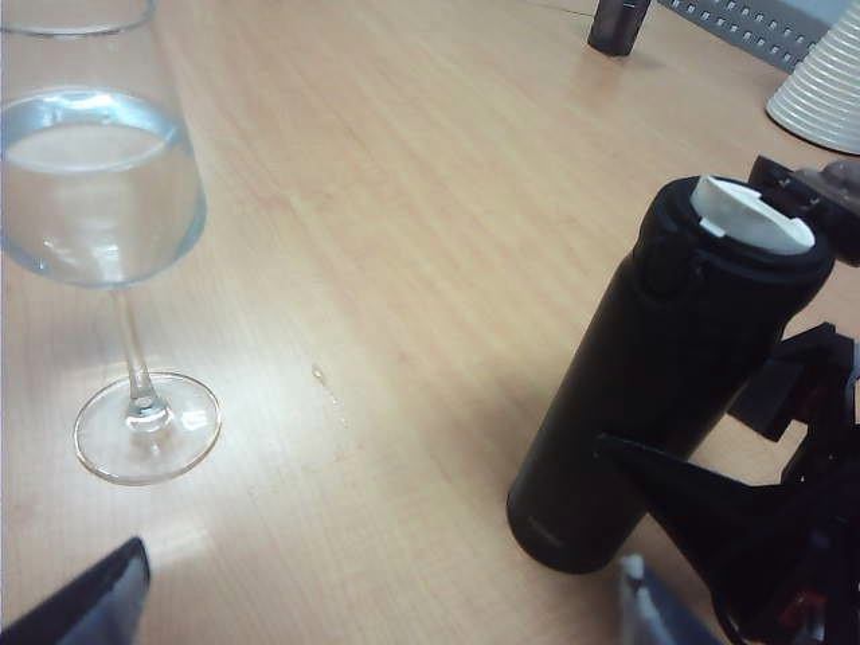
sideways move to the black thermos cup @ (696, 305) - 9.7 centimeters right.
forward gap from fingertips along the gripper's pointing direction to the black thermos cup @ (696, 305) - 12.7 centimeters.
